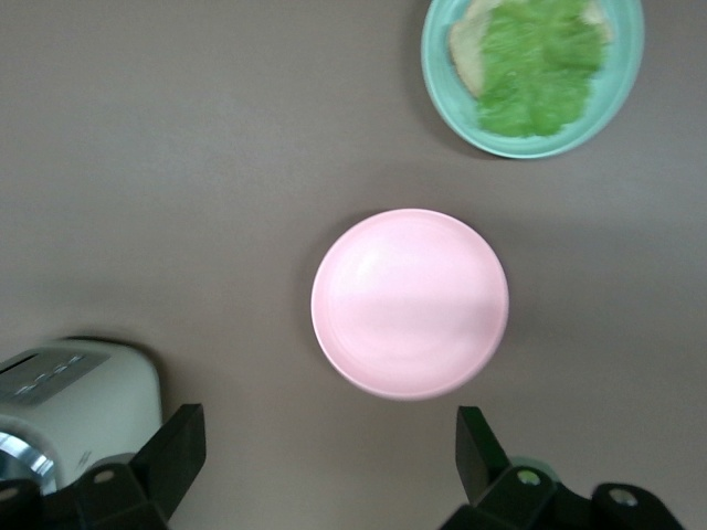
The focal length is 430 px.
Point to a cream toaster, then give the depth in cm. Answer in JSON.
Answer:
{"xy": [69, 388], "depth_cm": 36.4}

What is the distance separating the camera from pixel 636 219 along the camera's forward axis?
442 mm

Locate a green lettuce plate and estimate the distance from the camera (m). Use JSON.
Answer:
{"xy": [533, 71], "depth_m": 0.387}

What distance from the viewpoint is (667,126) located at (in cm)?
42.5

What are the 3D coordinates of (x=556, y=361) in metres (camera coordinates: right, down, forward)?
(0.221, 0.102, 0.472)

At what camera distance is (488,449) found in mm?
118

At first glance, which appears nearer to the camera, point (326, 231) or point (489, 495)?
point (489, 495)

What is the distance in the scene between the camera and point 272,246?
17.76 inches

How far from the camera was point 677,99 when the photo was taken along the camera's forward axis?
0.420m

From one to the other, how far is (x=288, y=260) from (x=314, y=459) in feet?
0.777

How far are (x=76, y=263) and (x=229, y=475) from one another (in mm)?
294

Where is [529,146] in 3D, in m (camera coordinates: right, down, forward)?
(0.169, -0.121, 0.417)

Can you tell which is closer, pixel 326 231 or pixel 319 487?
pixel 326 231

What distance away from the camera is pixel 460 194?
0.440 meters

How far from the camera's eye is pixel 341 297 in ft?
1.485

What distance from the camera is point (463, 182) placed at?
0.438m

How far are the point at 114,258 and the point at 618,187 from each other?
0.532 m

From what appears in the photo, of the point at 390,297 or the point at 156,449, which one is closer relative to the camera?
the point at 156,449

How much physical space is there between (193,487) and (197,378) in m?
0.141

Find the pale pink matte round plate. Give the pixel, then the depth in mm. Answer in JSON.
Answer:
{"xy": [410, 304], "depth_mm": 457}
